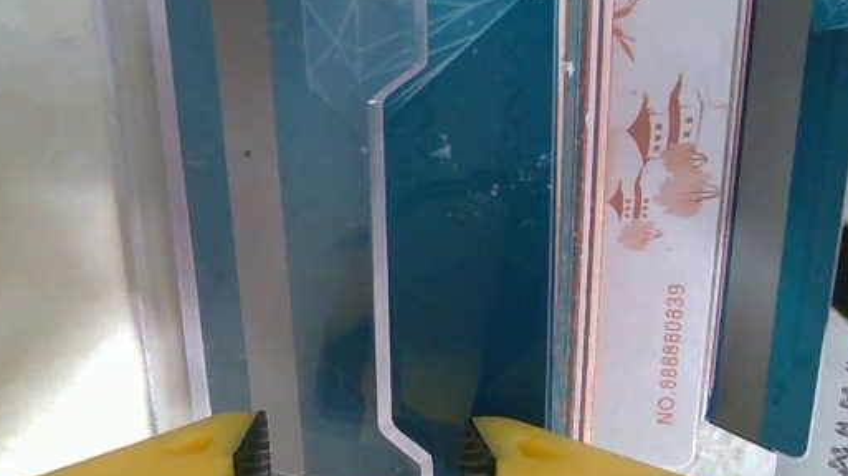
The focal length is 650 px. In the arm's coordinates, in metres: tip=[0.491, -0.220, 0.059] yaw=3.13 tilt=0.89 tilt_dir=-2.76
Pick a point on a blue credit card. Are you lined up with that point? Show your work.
Blue credit card: at (828, 28)
Spot straight below the gripper: (366, 446)
Error right in the picture ≈ 0.073 m
Error up in the picture ≈ 0.063 m
Picture right, in the arm's axes = (cos(yaw), sin(yaw)) = (cos(3.13), sin(3.13)) = (-1.000, 0.012)
Picture up, in the arm's axes = (-sin(yaw), cos(yaw)) = (-0.012, -1.000)
Move = error right × picture right + error up × picture up = 0.073 × (-1.000, 0.012) + 0.063 × (-0.012, -1.000) = (-0.074, -0.062) m
New position = tip + move = (0.491, -0.220) + (-0.074, -0.062) = (0.417, -0.282) m
Length of the move = √((-0.074)² + (-0.062)²) = 0.097 m
Lined up (within 0.02 m)? 0.097 ≥ 0.02, so no
